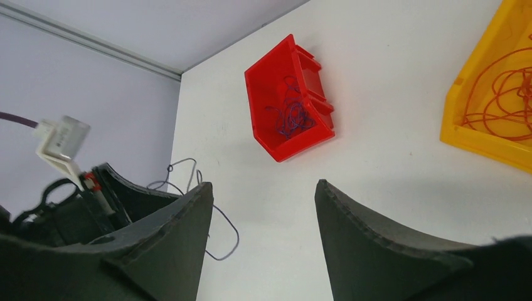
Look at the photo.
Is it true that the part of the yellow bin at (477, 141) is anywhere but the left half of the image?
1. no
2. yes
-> 2
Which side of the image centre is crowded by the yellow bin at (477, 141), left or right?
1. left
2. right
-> 2
